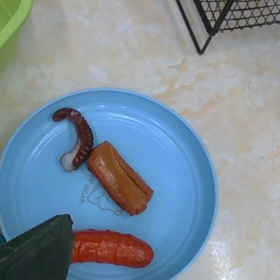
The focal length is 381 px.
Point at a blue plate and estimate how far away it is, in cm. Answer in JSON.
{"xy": [169, 169], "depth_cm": 38.6}
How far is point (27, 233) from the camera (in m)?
0.122
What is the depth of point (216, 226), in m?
0.387
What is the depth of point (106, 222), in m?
0.354
